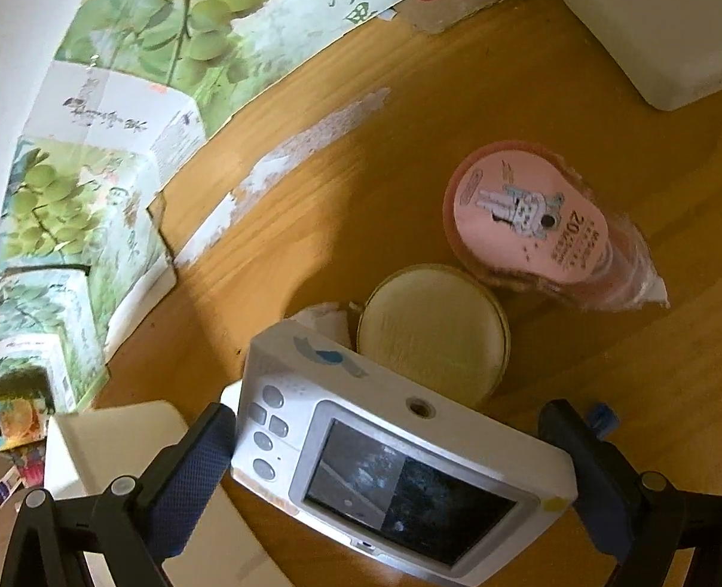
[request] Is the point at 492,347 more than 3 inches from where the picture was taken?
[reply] Yes.
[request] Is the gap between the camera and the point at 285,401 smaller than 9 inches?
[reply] Yes.
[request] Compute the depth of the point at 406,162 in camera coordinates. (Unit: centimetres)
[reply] 14.1 centimetres.
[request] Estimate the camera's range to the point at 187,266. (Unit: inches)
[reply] 8.2 inches.
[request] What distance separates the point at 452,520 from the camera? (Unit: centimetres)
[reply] 8.0 centimetres.
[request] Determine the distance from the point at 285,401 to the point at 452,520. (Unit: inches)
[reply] 2.1 inches.
